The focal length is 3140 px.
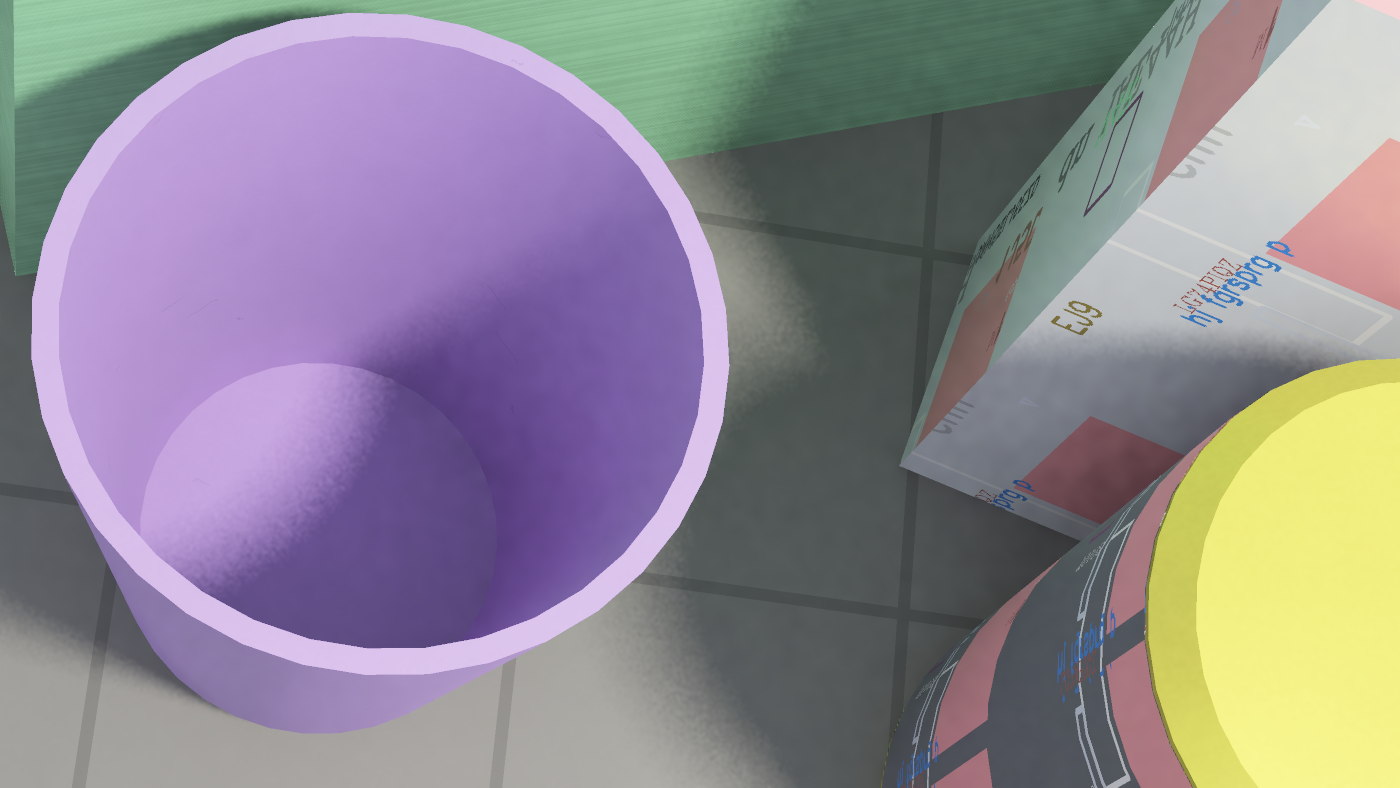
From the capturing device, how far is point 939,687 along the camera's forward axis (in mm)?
430

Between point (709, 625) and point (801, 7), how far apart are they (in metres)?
0.090

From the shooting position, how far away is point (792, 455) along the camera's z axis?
0.463 meters

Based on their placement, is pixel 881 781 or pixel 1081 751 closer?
pixel 1081 751

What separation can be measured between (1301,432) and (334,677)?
111mm

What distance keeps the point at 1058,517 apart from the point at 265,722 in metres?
0.120

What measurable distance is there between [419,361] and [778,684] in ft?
0.228

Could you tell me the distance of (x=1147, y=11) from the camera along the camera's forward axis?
18.31 inches

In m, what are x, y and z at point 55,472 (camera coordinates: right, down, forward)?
(-0.090, 0.011, 0.440)

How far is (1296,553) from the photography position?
0.340 meters

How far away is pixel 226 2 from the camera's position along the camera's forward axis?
376 mm

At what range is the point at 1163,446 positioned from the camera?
425mm

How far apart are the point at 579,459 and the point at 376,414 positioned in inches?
1.91

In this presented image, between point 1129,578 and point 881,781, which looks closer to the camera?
point 1129,578

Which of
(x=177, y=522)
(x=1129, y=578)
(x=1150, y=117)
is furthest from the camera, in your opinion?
(x=177, y=522)

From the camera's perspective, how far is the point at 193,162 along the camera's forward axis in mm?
379

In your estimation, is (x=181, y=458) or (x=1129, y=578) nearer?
(x=1129, y=578)

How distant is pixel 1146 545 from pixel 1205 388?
63 mm

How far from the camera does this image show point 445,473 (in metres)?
0.447

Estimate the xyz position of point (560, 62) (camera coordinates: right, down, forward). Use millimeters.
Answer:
(-19, -45, 423)

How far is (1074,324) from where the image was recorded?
40.0 centimetres

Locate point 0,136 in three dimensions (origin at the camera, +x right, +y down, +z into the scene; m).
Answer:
(-0.094, -0.035, 0.423)

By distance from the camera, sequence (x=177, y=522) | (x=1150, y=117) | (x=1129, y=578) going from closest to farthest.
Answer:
(x=1129, y=578) → (x=1150, y=117) → (x=177, y=522)
